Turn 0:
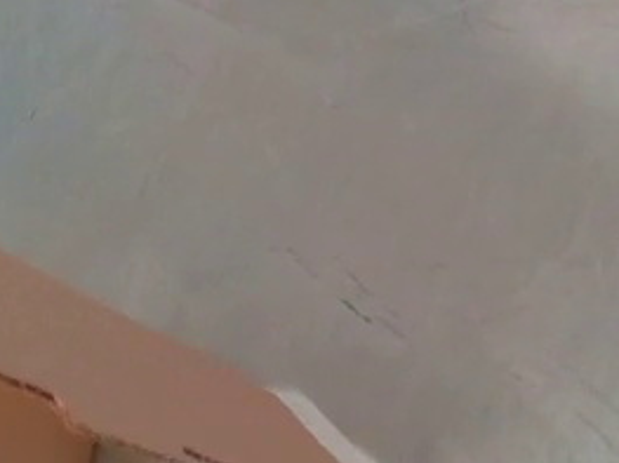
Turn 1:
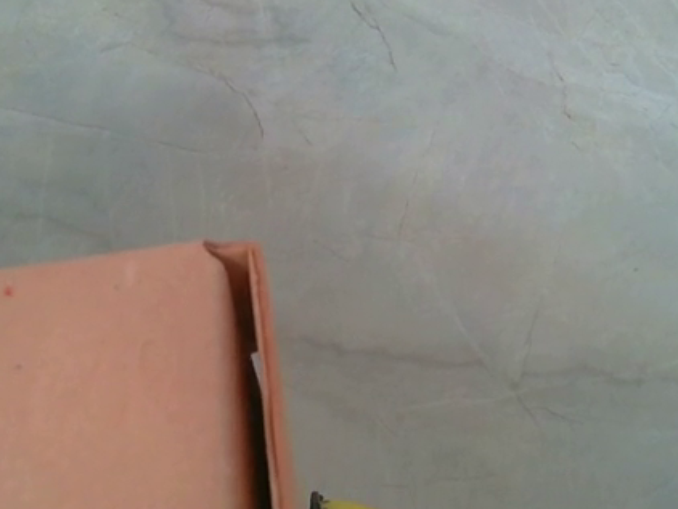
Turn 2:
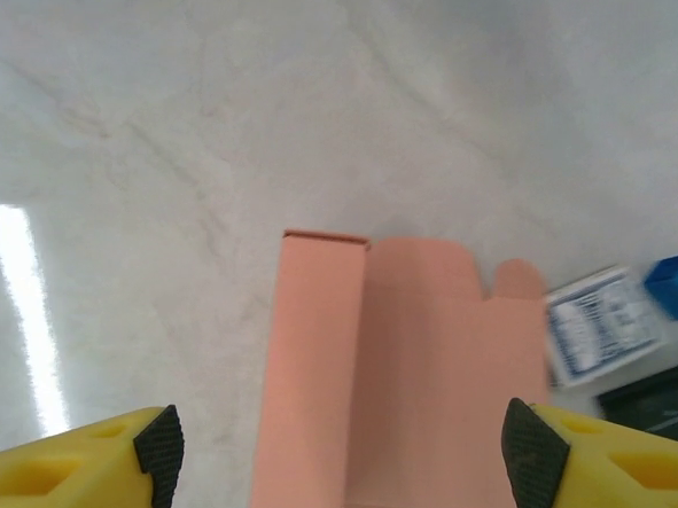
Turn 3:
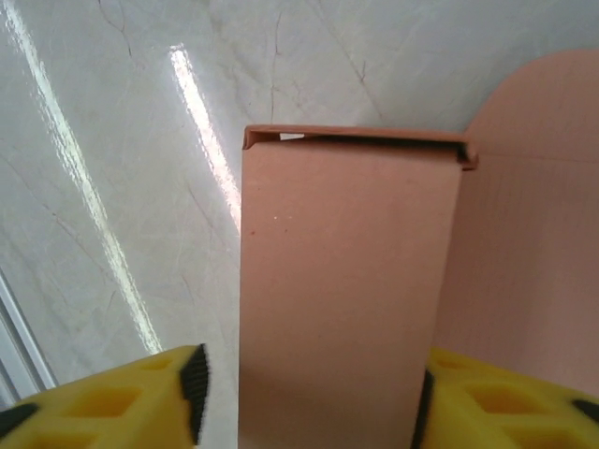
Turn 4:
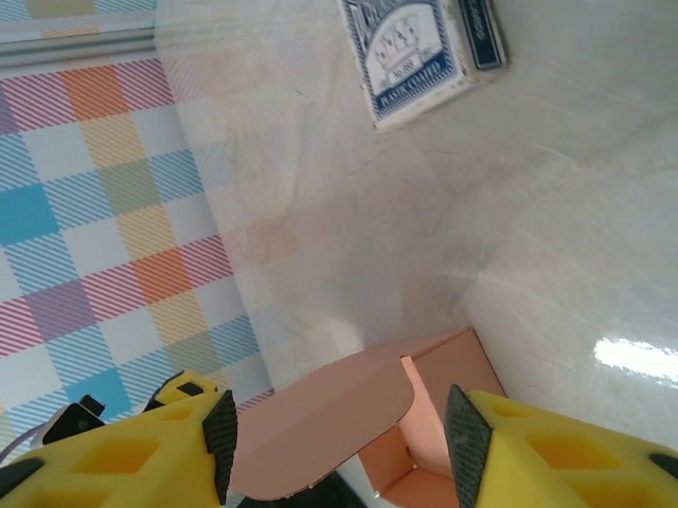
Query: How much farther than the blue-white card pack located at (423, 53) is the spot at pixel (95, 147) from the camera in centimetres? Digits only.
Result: 59
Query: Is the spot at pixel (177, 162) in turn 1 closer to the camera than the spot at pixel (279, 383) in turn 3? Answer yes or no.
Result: No
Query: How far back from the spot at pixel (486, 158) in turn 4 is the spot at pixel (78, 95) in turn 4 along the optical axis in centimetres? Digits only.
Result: 56
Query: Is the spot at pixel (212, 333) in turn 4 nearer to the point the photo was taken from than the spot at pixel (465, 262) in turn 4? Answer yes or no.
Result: No
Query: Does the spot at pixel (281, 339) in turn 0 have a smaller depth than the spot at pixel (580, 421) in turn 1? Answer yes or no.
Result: No
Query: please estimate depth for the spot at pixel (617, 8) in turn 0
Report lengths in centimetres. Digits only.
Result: 18
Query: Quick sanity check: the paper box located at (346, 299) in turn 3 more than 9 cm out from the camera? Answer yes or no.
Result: No
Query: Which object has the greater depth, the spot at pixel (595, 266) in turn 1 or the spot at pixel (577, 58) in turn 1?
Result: spot at pixel (577, 58) in turn 1
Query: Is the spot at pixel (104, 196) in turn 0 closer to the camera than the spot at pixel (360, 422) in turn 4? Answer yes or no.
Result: No
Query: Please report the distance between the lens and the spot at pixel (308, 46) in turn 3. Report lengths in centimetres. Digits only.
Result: 16
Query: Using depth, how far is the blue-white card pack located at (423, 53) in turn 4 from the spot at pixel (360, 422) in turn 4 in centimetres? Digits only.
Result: 14
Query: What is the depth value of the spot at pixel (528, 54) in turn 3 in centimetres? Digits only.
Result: 14
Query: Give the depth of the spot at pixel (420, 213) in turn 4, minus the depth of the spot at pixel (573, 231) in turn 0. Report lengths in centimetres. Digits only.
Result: 5
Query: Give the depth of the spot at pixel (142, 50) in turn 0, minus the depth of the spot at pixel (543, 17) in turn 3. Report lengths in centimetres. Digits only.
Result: 11
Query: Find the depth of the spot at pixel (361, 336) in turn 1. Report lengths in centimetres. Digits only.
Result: 16
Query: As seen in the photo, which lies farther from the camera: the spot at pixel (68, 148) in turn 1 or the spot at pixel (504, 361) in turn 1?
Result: spot at pixel (68, 148) in turn 1
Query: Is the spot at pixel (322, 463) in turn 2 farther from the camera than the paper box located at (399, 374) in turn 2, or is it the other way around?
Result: paper box located at (399, 374) in turn 2
